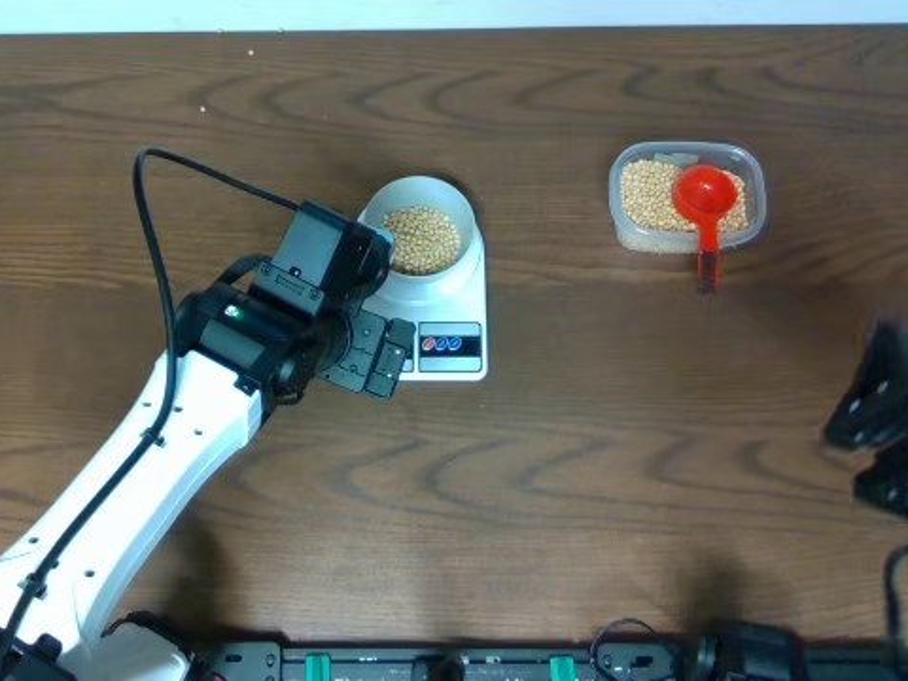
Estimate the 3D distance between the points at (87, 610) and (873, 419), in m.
0.415
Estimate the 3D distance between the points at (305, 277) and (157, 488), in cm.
17.7
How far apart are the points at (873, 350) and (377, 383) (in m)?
0.352
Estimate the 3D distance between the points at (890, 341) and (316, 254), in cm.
34.4
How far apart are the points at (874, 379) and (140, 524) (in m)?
0.421
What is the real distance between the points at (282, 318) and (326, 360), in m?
0.111
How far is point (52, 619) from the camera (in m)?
0.412
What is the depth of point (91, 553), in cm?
43.3
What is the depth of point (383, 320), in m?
0.682
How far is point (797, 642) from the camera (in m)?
0.695
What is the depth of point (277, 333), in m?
0.519
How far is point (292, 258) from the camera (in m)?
0.569
